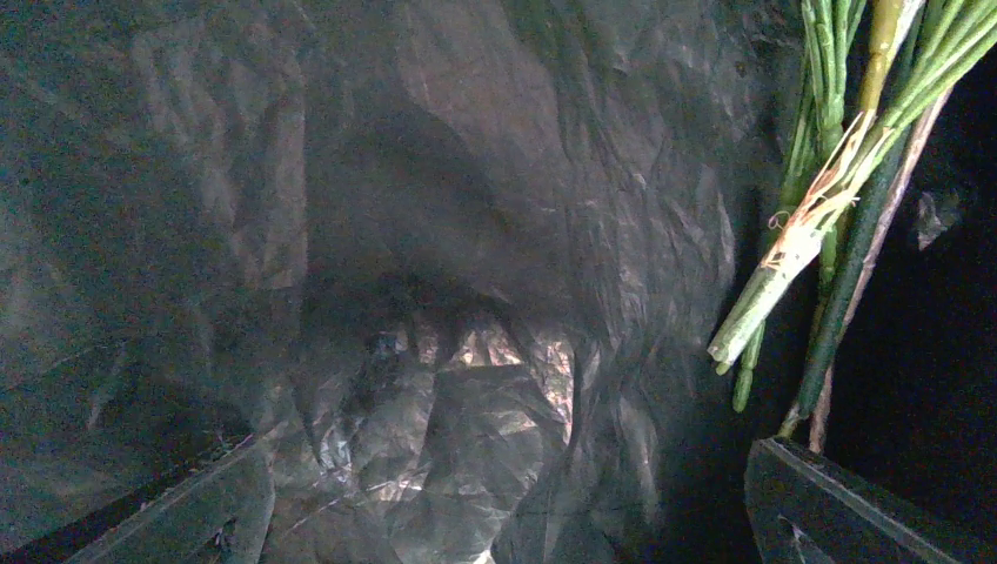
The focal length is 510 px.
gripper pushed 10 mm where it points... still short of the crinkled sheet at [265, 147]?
Yes.
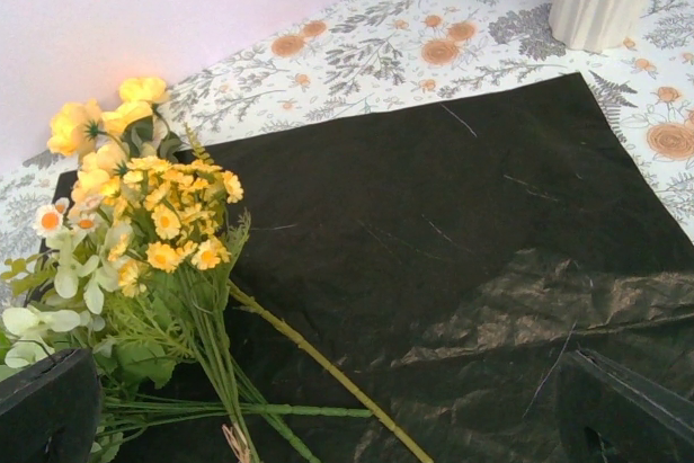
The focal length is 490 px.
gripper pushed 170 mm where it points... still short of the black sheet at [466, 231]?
Yes.
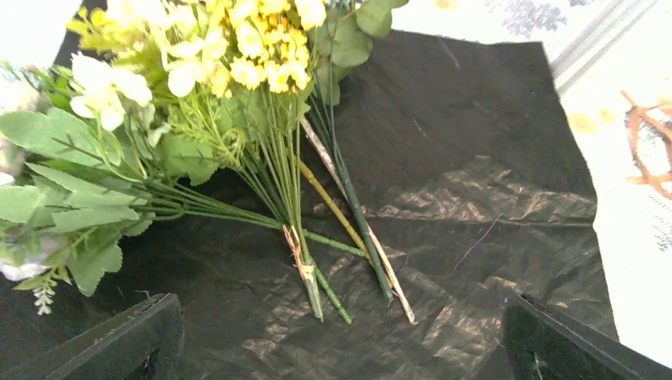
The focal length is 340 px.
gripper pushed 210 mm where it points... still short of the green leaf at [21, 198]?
No.
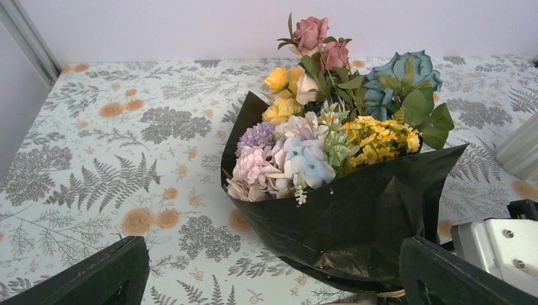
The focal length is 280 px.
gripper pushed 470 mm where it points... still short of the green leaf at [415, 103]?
No.
